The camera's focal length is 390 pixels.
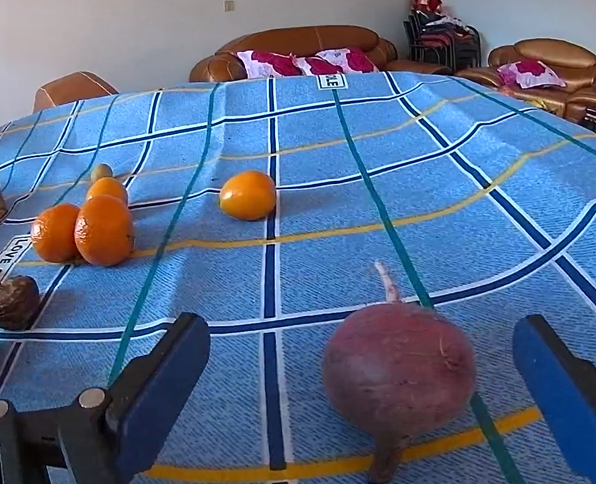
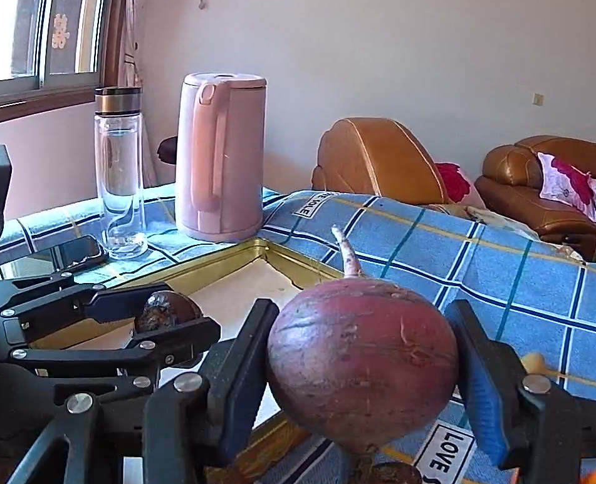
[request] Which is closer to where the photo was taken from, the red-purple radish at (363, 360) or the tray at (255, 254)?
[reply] the red-purple radish
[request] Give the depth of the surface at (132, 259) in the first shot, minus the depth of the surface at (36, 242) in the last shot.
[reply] -203 millimetres
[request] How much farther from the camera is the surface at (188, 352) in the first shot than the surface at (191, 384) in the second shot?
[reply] 26 millimetres
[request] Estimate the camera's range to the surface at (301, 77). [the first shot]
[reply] 466 millimetres
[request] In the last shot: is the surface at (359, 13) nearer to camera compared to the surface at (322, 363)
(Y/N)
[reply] N
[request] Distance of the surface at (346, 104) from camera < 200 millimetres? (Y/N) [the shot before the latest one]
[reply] N
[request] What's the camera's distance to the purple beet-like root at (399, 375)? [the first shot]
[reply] 104 millimetres
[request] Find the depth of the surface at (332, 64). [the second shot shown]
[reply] 2336 millimetres
